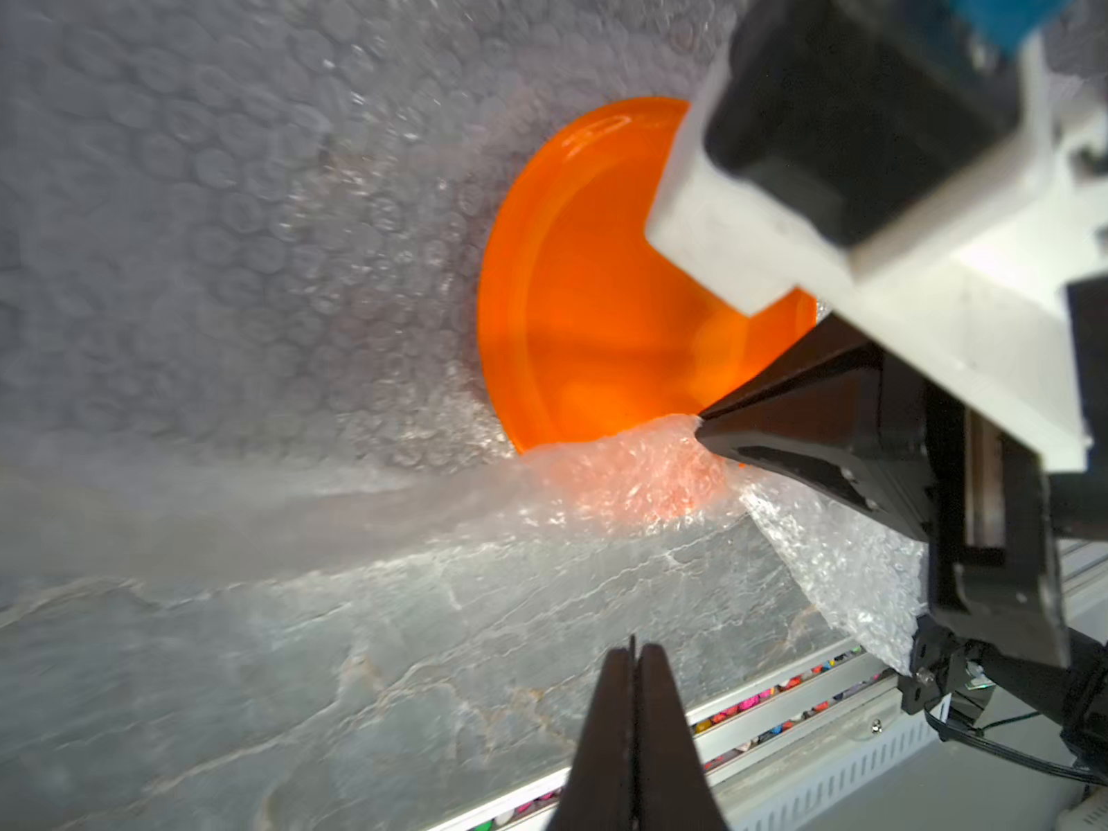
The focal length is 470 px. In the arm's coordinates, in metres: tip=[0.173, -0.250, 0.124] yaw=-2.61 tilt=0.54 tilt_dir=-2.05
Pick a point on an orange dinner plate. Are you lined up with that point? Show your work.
Orange dinner plate: pixel (584, 302)
Where the gripper would land: (499, 496)
Gap right in the picture ≈ 0.035 m
Gap up in the picture ≈ 0.071 m
Picture right, in the arm's axes = (cos(yaw), sin(yaw)) = (cos(-2.61), sin(-2.61)) = (-0.862, -0.507)
Picture up, in the arm's axes = (-sin(yaw), cos(yaw)) = (0.507, -0.862)
Move = gap right × picture right + gap up × picture up = 0.035 × (-0.862, -0.507) + 0.071 × (0.507, -0.862) = (0.006, -0.079) m
Goal = tip + move = (0.173, -0.250) + (0.006, -0.079) = (0.179, -0.329) m
Length of the move = √(0.006² + (-0.079)²) = 0.079 m
Lined up (within 0.02 m)? 0.079 ≥ 0.02, so no
